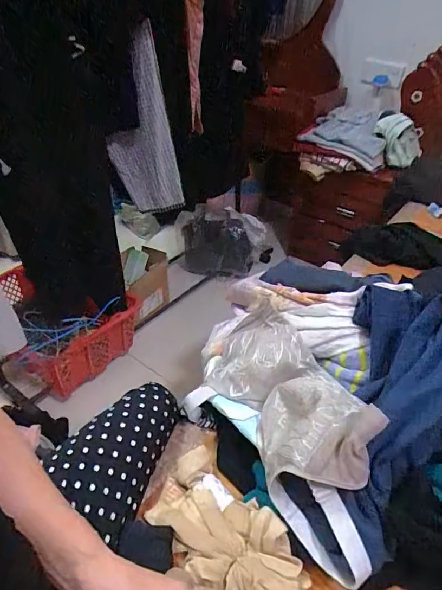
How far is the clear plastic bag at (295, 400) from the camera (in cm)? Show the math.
Opposite edges: (223, 345), (366, 484)
Physical span ≈ 29.9 cm
Span in the image = sqrt((366 - 223)^2 + (484 - 345)^2) = 199 px
Focal length ≈ 410 px
Depth = focal length * physical span / span in the image = 410 * 29.9 / 199 = 61.6 cm
